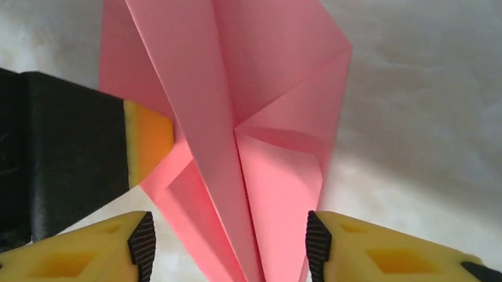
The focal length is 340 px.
From the fingertips, how far forward (along the gripper axis) is the paper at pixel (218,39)?

0.081 metres

Give me the side offset to the paper, measured from the fingertips.

0.005 metres to the left

